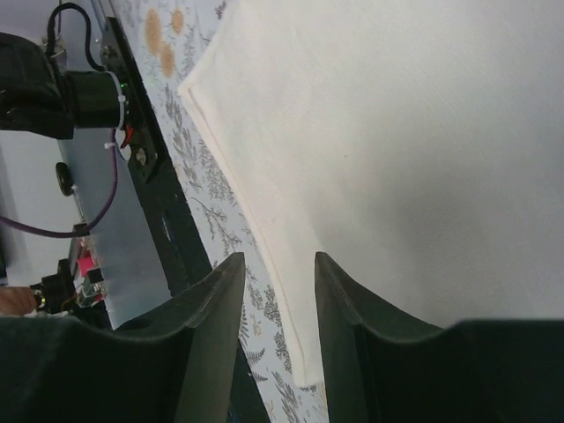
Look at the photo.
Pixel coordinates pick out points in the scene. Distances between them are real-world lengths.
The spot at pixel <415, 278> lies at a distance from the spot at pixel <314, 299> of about 0.077m.
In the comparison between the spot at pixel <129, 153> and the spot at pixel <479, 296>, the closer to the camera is the spot at pixel <479, 296>.
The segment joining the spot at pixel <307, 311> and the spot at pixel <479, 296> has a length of 0.114m.
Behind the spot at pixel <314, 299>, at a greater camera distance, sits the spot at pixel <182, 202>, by 0.132m.
